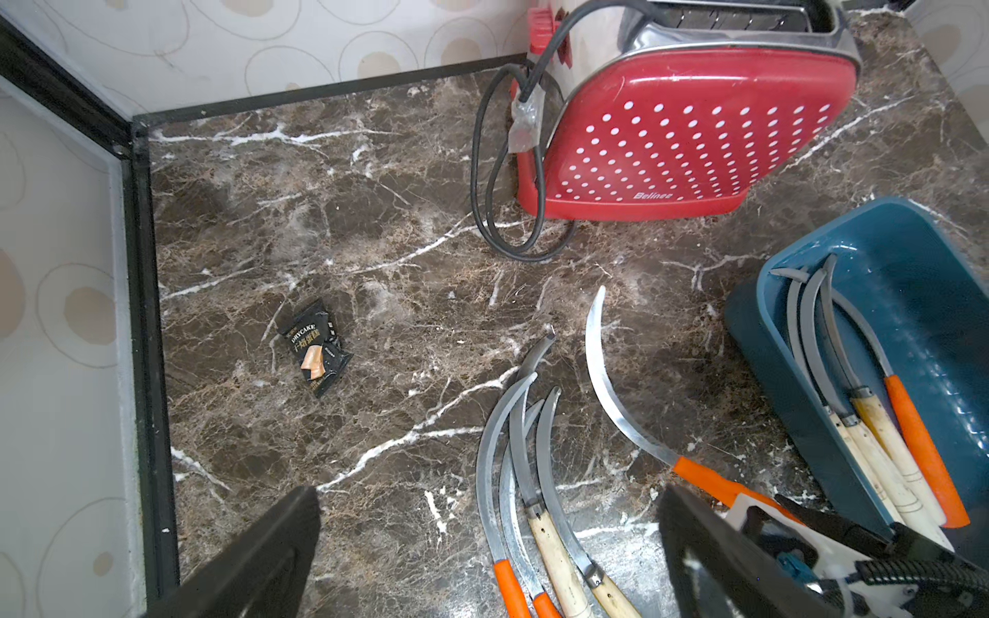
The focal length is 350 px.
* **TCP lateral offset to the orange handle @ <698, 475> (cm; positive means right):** +18
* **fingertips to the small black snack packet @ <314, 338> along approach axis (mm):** 229
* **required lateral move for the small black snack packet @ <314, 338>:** left
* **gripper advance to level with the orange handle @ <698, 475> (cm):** 15
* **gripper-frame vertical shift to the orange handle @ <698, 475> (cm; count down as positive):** +17
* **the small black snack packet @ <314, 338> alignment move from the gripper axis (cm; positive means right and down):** -17, +9
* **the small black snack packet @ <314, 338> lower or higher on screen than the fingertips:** higher
